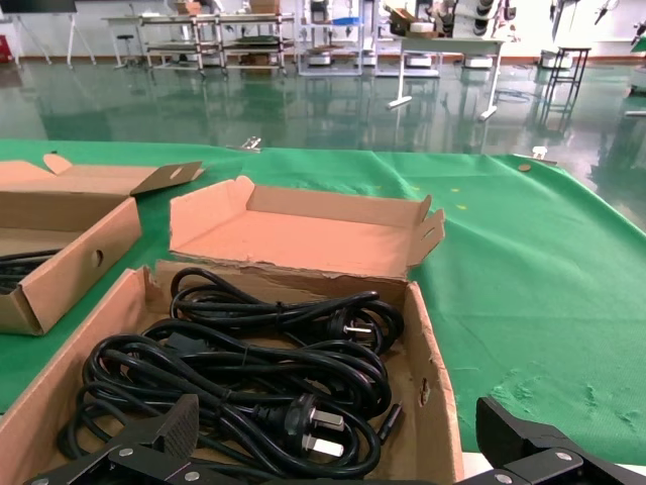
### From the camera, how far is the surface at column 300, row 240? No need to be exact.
18 in

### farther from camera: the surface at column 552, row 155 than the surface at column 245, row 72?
no

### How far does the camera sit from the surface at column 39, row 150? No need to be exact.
30 in

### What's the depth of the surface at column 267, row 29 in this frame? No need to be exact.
202 in

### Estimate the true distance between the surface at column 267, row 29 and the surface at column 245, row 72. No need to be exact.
24 in

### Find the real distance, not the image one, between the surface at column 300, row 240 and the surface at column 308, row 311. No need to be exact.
6 in

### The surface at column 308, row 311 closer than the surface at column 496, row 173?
yes

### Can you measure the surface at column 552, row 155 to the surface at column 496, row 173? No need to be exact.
107 in

